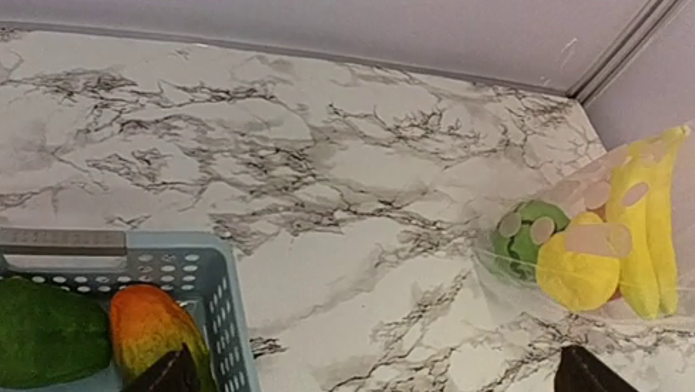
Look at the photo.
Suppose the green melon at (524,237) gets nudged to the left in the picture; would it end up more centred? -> Yes.
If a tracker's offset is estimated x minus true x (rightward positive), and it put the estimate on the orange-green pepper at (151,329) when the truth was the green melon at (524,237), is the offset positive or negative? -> Negative.
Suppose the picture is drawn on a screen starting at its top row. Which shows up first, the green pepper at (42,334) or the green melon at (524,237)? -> The green melon.
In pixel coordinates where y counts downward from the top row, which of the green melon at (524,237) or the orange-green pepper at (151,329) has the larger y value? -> The orange-green pepper.
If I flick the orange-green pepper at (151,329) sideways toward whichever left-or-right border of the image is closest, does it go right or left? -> Left.
